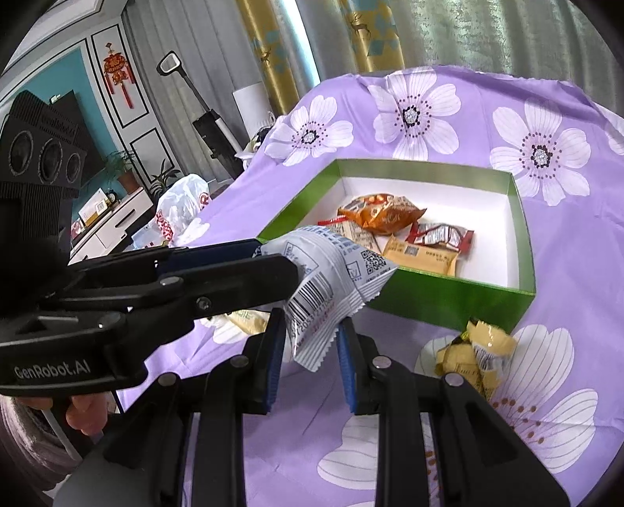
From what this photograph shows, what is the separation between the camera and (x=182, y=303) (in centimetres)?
6.6

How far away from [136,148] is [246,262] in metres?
2.556

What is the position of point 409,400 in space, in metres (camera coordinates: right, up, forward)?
(0.028, -0.042, 0.056)

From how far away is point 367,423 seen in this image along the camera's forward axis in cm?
15.4

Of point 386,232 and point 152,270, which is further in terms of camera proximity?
point 386,232

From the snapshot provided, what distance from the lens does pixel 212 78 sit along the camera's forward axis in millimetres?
1186

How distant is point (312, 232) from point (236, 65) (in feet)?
4.914

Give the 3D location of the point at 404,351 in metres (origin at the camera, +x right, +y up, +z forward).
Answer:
(0.084, -0.088, 0.194)

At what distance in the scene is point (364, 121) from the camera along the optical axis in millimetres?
532

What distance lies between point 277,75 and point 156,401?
135.6cm

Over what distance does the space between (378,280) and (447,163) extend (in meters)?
0.250

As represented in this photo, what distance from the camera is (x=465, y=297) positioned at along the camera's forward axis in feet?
0.510

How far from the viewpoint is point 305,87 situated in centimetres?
94.4

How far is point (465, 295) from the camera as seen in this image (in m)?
0.154

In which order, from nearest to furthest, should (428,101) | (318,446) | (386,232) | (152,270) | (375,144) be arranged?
(152,270)
(318,446)
(386,232)
(428,101)
(375,144)

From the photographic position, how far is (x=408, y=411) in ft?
0.170

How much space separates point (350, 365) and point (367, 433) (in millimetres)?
127

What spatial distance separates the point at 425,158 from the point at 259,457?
0.595m

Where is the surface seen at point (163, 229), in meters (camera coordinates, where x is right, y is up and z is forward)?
(-0.552, 0.089, 0.778)

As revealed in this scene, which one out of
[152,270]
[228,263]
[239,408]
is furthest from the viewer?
[152,270]

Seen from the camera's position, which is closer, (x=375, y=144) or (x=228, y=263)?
(x=228, y=263)

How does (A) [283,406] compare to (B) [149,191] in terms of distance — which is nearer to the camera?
(A) [283,406]

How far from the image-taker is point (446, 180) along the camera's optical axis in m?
0.290
